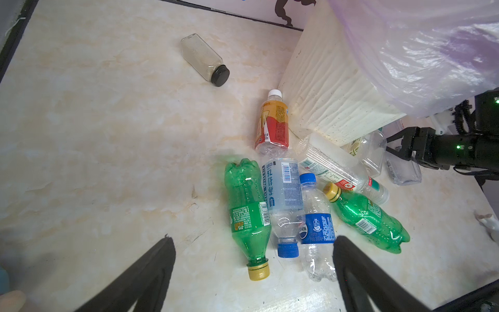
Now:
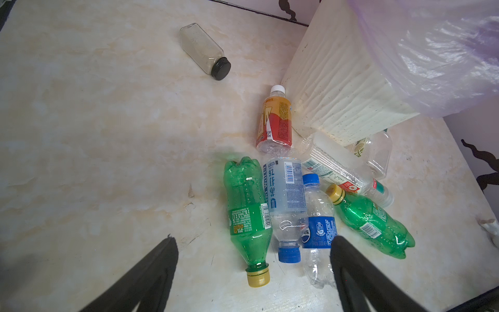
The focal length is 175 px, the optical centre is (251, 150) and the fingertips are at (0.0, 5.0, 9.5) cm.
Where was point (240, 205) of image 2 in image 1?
[240, 204]
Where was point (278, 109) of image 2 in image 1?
[275, 112]
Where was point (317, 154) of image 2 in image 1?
[313, 154]
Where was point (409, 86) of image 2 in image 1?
[393, 89]
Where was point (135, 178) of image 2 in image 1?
[141, 181]
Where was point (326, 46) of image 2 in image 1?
[318, 53]
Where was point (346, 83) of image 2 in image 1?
[337, 87]
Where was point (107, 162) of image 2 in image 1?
[115, 166]
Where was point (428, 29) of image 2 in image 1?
[404, 38]
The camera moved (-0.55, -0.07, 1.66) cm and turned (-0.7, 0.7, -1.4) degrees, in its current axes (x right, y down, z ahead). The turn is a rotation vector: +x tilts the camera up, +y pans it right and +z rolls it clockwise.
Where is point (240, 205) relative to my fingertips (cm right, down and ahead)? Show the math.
Same point in image 1: (240, 204)
Lens distortion: small
Corrected for the turn = (240, 204) rotated by (0.7, -0.7, 1.4) degrees = (237, 201)
Parallax in y = 201 - 205 = -4 px, too small to triangulate
Depth ≈ 23.5 cm
Right of the camera ≈ -1.5 cm
Down from the camera ≈ 7.0 cm
Offset = (right, down, depth) - fingertips = (-1.5, 7.0, 23.5) - (0.0, 5.0, 9.5) = (-1.5, 2.0, 14.0) cm
Between the fingers? no
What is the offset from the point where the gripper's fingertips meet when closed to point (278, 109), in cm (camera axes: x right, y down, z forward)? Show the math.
Same point in image 1: (275, 112)
Lens distortion: small
Corrected for the turn = (275, 112) rotated by (0.7, -0.7, 1.4) degrees = (274, 110)
Parallax in x = 274 - 278 = -4 px, too small to triangulate
Depth ≈ 31.2 cm
Right of the camera ≈ 4.8 cm
Down from the camera ≈ -6.9 cm
Offset = (right, down, depth) - fingertips = (4.8, -6.9, 31.2) - (0.0, 5.0, 9.5) = (4.8, -11.9, 21.7) cm
Between the fingers? no
